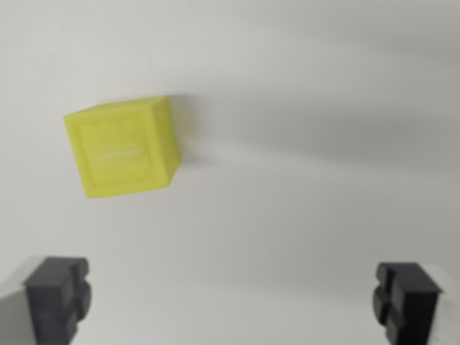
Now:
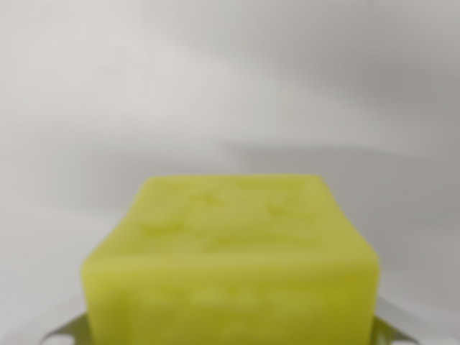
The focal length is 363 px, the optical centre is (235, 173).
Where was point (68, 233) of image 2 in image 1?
[40, 169]
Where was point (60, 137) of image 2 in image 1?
[25, 109]
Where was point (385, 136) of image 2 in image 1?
[217, 82]
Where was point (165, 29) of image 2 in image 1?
[74, 36]
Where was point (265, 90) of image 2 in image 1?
[139, 64]
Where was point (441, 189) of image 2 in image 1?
[259, 111]
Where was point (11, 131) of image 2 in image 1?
out of view
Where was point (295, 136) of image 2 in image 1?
[164, 90]
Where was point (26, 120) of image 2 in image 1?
[4, 101]
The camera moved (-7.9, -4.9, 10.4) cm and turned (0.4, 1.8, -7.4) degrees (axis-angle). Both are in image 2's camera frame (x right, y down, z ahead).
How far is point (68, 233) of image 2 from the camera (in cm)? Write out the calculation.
Same point in image 1: (40, 169)
Lens distortion: small
With the camera's turn undone = (40, 169) rotated by (-0.4, -1.8, 7.4) degrees = (27, 145)
Disparity in y = 145 - 233 = -88 px
Pixels from centre = 145 - 173 = -28 px
Depth = (focal length * move down - pixels from centre * move ahead) / disparity = (363 * (-4.9) - (-28) * 10.4) / (-88) = (-1778.7 - (-291.2)) / (-88) = -1487.5 / (-88) = 16.9 cm
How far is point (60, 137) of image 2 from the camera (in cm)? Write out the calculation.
Same point in image 1: (25, 109)
Lens distortion: small
With the camera's turn undone = (25, 109) rotated by (-0.4, -1.8, 7.4) degrees = (20, 83)
Disparity in y = 83 - 137 = -54 px
Pixels from centre = 83 - 173 = -90 px
Depth = (focal length * move down - pixels from centre * move ahead) / disparity = (363 * (-4.9) - (-90) * 10.4) / (-54) = (-1778.7 - (-936)) / (-54) = -842.7 / (-54) = 15.6 cm
